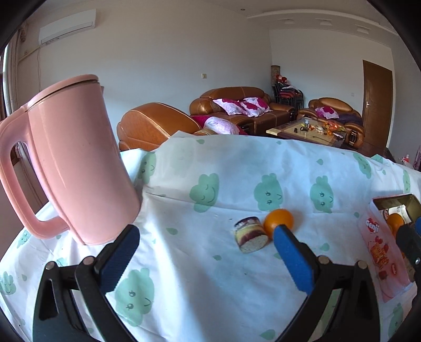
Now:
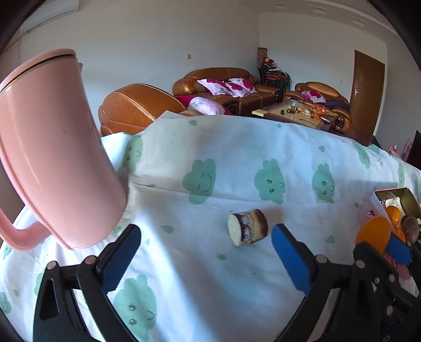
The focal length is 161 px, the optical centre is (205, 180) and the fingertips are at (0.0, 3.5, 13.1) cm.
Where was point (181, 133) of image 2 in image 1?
[189, 151]
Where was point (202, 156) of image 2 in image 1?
[208, 171]
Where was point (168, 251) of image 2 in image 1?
[170, 249]
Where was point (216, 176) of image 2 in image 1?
[219, 188]
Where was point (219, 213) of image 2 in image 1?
[219, 220]
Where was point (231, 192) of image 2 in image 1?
[232, 203]
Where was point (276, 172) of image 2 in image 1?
[275, 185]
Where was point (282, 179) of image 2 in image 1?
[280, 192]
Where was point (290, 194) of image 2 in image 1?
[287, 204]
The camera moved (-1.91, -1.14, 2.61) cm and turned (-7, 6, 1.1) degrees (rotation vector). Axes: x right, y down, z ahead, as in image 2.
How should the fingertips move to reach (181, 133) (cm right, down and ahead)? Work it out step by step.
Match in image 1: (189, 151)
Lens distortion: too large to triangulate
Depth ≈ 22.6 cm
Right of the camera ≈ -3.6 cm
Down from the camera ≈ -6.7 cm
From the fingertips = (right, down, depth) − fingertips = (-3.6, -6.7, 22.6) − (0.0, 3.5, 13.1) = (-3.6, -10.2, 9.5) cm
Between the fingers? no
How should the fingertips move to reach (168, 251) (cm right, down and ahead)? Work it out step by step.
Match in image 1: (170, 249)
Lens distortion: small
Without the rotation = (170, 249) rotated by (7, -6, -1.1) degrees = (155, 229)
Parallax in y = 229 − 251 = -22 px
Pixels from centre = 229 − 180 = 49 px
Depth = (focal length × move down − pixels from centre × move ahead) / parallax = (161 × (-1.14) − 49 × 2.61) / (-22) = (-183.54 − 127.89) / (-22) = -311.43 / (-22) = 14.2 cm
Right of the camera ≈ -3.6 cm
Down from the camera ≈ 6.9 cm
From the fingertips = (right, down, depth) − fingertips = (-3.6, 6.9, 14.2) − (0.0, 3.5, 13.1) = (-3.6, 3.4, 1.1) cm
Between the fingers? no
